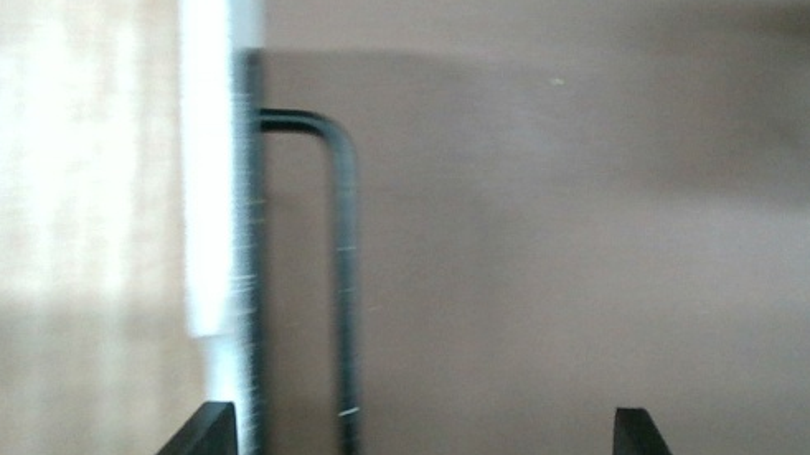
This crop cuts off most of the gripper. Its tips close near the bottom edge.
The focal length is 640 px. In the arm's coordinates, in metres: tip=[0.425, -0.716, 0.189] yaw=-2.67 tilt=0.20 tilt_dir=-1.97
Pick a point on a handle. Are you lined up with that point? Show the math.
Handle: at (347, 279)
Spot straight below the gripper: (396, 327)
Gap right in the picture ≈ -0.027 m
Gap up in the picture ≈ 0.028 m
Picture right, in the arm's axes = (cos(yaw), sin(yaw)) = (cos(-2.67), sin(-2.67)) = (-0.891, -0.454)
Picture up, in the arm's axes = (-sin(yaw), cos(yaw)) = (0.454, -0.891)
Move = gap right × picture right + gap up × picture up = -0.027 × (-0.891, -0.454) + 0.028 × (0.454, -0.891) = (0.037, -0.013) m
New position = tip + move = (0.425, -0.716) + (0.037, -0.013) = (0.462, -0.729) m
Length of the move = √(0.037² + (-0.013)²) = 0.039 m
Lined up (within 0.02 m)? 0.039 ≥ 0.02, so no
